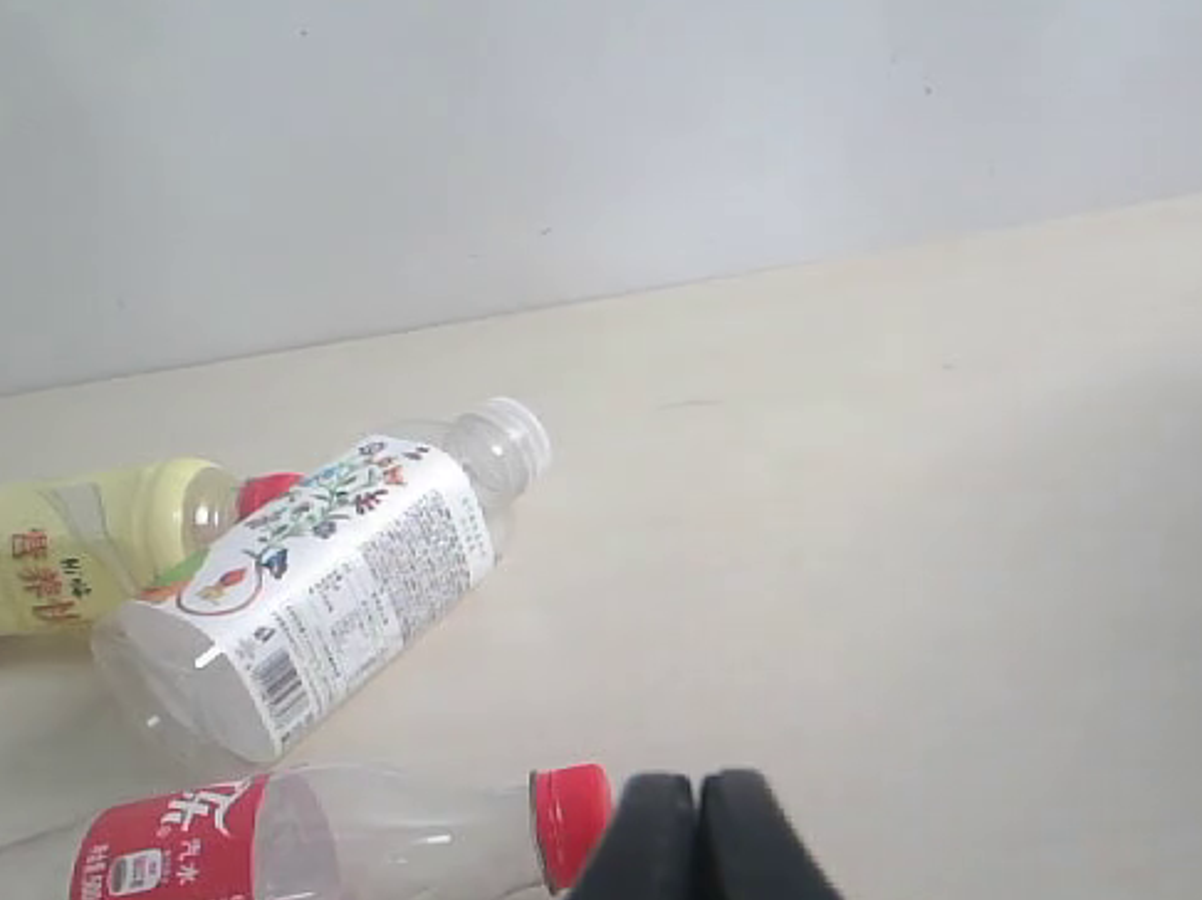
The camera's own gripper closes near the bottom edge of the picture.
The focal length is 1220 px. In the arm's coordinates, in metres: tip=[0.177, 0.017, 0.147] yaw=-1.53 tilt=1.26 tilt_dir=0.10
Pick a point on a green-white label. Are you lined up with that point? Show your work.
Green-white label: pixel (317, 599)
Where the gripper would land if lowered straight down: below the picture
Gap right in the picture ≈ -0.138 m
Gap up in the picture ≈ 0.212 m
Picture right, in the arm's axes = (cos(yaw), sin(yaw)) = (cos(-1.53), sin(-1.53)) = (0.041, -0.999)
Picture up, in the arm's axes = (-sin(yaw), cos(yaw)) = (0.999, 0.041)
Move = gap right × picture right + gap up × picture up = -0.138 × (0.041, -0.999) + 0.212 × (0.999, 0.041) = (0.206, 0.147) m
New position = tip + move = (0.177, 0.017) + (0.206, 0.147) = (0.383, 0.164) m
Length of the move = √(0.206² + 0.147²) = 0.253 m
Lined up (within 0.02 m)? 0.253 ≥ 0.02, so no
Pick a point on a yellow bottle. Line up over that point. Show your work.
Yellow bottle: pixel (43, 547)
Where the gripper would land if lowered straight down: below the picture
Gap right in the picture ≈ -0.257 m
Gap up in the picture ≈ 0.270 m
Picture right, in the arm's axes = (cos(yaw), sin(yaw)) = (cos(-1.53), sin(-1.53)) = (0.041, -0.999)
Picture up, in the arm's axes = (-sin(yaw), cos(yaw)) = (0.999, 0.041)
Move = gap right × picture right + gap up × picture up = -0.257 × (0.041, -0.999) + 0.270 × (0.999, 0.041) = (0.259, 0.268) m
New position = tip + move = (0.177, 0.017) + (0.259, 0.268) = (0.436, 0.285) m
Length of the move = √(0.259² + 0.268²) = 0.373 m
Lined up already (within 0.02 m)? 0.373 ≥ 0.02, so no
